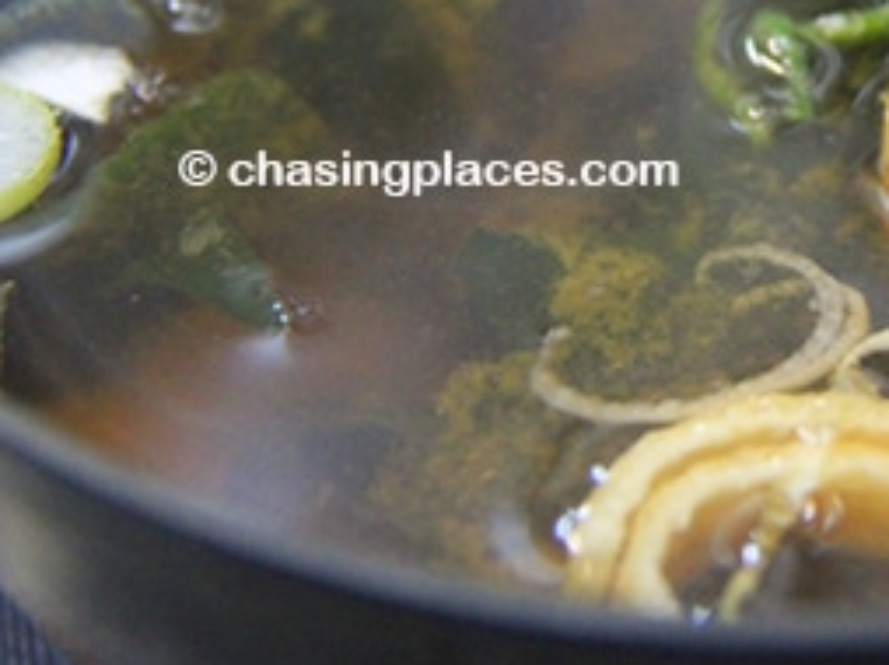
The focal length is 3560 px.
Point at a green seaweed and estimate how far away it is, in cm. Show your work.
Position in the image: (208, 211)
Opposite edges: (162, 285), (257, 71)
Size in pixels = √((257 − 162)² + (285 − 71)²) = 234 px
Real size ≈ 1.4 cm
Distance = focal length × real size ÷ size in pixels = 3560 × 1.4 ÷ 234 = 21.3 cm
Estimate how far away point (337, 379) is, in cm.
21.0
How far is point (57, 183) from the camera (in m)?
0.22
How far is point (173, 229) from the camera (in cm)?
22.0
